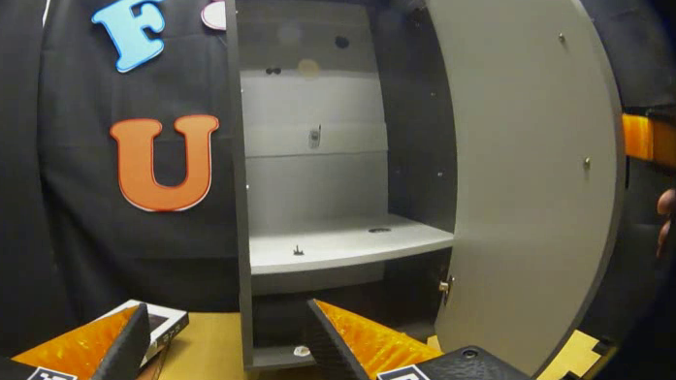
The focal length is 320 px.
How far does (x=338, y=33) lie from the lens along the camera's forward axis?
701 mm

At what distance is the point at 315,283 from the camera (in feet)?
2.236

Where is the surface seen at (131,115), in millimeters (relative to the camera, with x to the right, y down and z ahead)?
(-559, -237, 693)

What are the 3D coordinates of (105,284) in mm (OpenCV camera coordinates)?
(-662, 346, 693)

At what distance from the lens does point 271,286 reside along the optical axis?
2.127 ft

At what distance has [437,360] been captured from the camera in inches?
3.63

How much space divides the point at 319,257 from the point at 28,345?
0.812m

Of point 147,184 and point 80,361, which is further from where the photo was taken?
point 147,184

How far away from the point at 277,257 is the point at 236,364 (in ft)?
1.128

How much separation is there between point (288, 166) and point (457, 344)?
538mm

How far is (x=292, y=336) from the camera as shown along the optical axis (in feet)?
1.610

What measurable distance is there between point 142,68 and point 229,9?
570 mm

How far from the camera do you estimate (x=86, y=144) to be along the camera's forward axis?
0.640 metres

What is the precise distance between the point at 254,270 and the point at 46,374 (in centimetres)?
33.3

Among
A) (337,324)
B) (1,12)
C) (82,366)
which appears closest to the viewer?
(82,366)

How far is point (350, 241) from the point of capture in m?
0.511

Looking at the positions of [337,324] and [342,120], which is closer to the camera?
[337,324]

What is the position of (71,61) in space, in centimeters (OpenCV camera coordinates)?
(-76.9, -45.4, 59.8)

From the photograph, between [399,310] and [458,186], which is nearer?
[458,186]

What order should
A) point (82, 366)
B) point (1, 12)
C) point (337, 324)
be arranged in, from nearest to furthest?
point (82, 366) → point (337, 324) → point (1, 12)

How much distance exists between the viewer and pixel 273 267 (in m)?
0.382

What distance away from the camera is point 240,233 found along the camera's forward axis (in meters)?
0.364

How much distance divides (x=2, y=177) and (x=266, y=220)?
68.0cm
